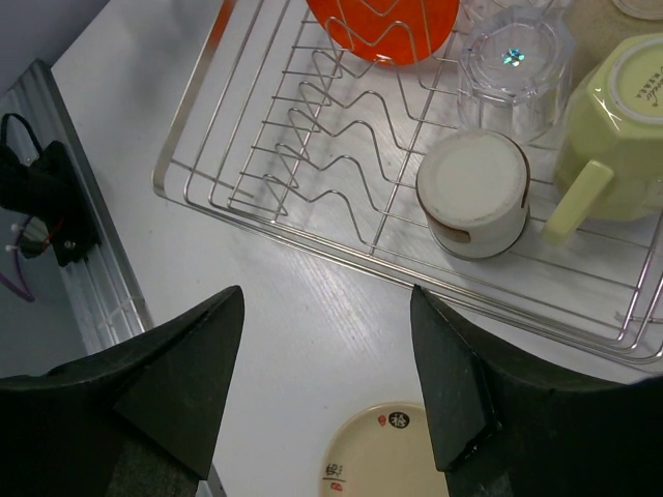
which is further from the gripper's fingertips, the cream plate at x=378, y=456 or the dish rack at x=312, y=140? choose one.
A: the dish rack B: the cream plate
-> A: the dish rack
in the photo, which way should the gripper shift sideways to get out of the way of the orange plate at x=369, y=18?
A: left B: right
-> A: left
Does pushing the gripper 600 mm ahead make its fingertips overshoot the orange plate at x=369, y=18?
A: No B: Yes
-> B: Yes
